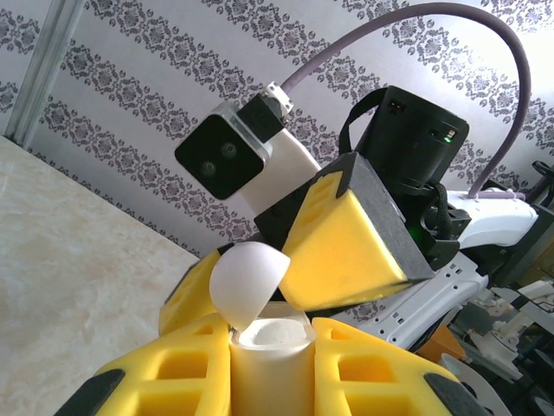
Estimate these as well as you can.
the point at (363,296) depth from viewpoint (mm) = 112
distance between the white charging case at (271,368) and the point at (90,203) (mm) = 707
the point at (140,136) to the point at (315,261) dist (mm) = 734
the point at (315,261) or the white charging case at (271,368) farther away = point at (315,261)
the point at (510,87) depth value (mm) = 655
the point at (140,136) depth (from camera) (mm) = 750
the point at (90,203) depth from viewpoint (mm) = 676
